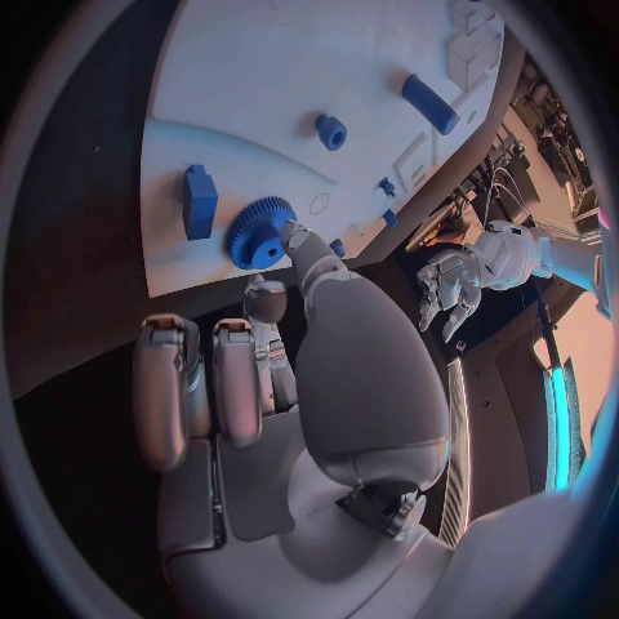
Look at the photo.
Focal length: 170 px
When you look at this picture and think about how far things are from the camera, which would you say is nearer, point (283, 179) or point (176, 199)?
point (176, 199)
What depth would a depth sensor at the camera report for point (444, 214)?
~122.6 cm
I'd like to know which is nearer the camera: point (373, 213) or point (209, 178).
point (209, 178)
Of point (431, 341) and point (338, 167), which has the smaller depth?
point (338, 167)
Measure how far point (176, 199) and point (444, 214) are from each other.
~191.6 cm
